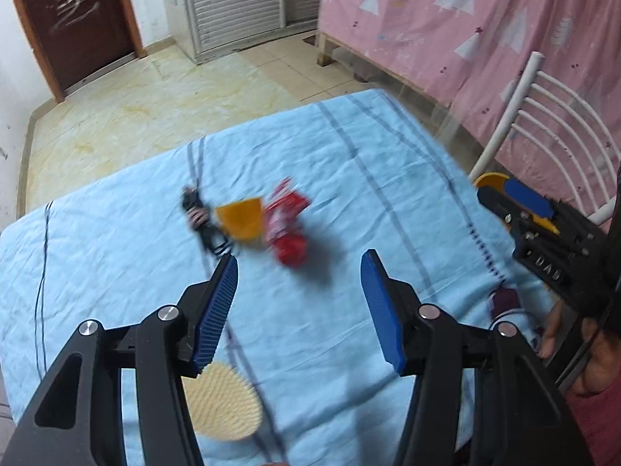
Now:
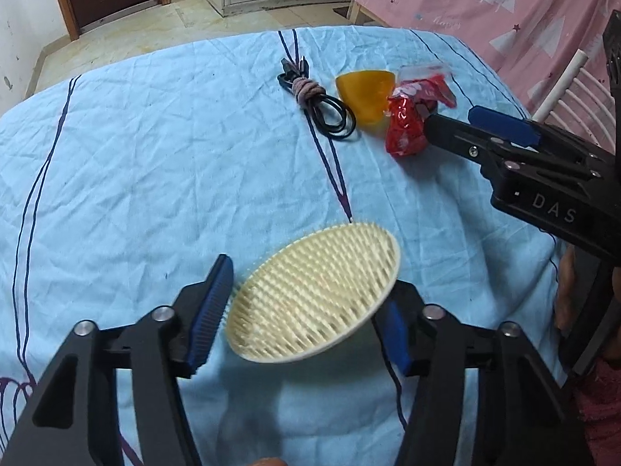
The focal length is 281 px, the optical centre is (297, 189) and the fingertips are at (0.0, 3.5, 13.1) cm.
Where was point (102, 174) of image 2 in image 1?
[78, 293]
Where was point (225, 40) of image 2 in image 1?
[147, 164]
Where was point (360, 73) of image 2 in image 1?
[231, 204]
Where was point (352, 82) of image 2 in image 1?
[226, 212]
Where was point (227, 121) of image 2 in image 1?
[147, 250]
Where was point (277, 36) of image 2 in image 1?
[185, 154]
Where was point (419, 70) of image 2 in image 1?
[277, 193]
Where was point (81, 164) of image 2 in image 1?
[64, 284]
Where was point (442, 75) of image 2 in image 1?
[296, 193]
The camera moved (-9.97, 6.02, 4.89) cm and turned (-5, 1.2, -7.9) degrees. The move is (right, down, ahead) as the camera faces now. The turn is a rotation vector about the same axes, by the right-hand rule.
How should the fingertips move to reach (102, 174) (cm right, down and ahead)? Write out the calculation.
In image 1: (78, 293)
Lens distortion: too large to triangulate
Depth by eye ~ 14.4 cm
Right of the camera ~ -12.1 cm
Down from the camera ~ -0.9 cm
From the fingertips = (right, down, depth) - fingertips = (-12.1, -0.9, 14.4) - (0.0, 3.5, 13.1) = (-12.1, -4.4, 1.3) cm
Between the fingers? no
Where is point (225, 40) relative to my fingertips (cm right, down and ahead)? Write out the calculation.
In image 1: (147, 164)
Lens distortion: too large to triangulate
Depth by eye ~ 22.3 cm
Right of the camera ~ -6.5 cm
Down from the camera ~ -13.5 cm
From the fingertips = (right, down, depth) - fingertips = (-6.5, -13.5, 22.3) - (0.0, 3.5, 13.1) = (-6.5, -17.0, 9.2) cm
Between the fingers? no
